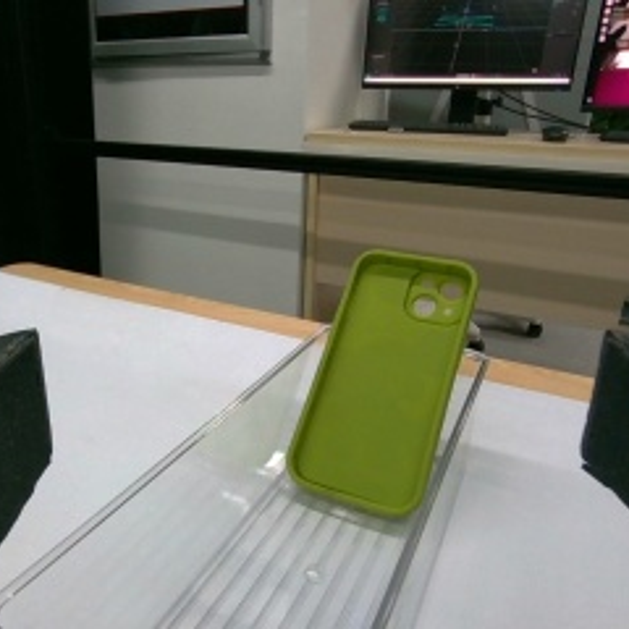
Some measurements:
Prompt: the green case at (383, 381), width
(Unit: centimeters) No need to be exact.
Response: 8 cm.

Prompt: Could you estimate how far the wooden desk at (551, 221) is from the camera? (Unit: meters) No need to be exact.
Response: 1.31 m.

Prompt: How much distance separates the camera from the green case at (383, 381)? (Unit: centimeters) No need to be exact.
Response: 32 cm.

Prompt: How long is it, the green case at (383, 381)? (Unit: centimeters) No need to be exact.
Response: 15 cm.

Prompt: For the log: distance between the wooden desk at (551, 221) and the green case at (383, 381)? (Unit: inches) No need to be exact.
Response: 47 in.

